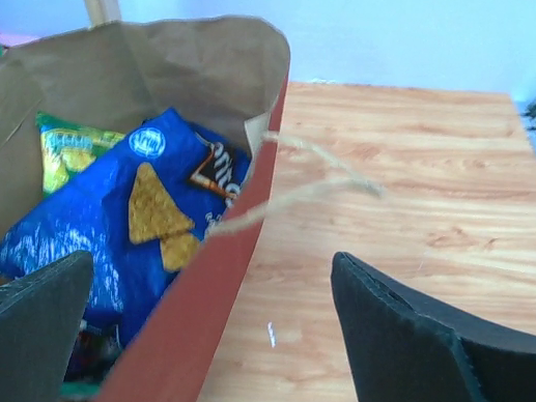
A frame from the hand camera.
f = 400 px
What is the forward (approach-axis) distance from the jaw tips to the green packet @ (72,145) in cm?
19.7
Quick check: fingertips to the bag @ (113,75), along the approach axis, how far in cm?
24.4
Which way must you shift to be aligned with the bag @ (113,75): left or right?
left
How far is the green packet @ (72,145) displaced sideways from the gripper fingers in cm? Count right as positive.
-13.4
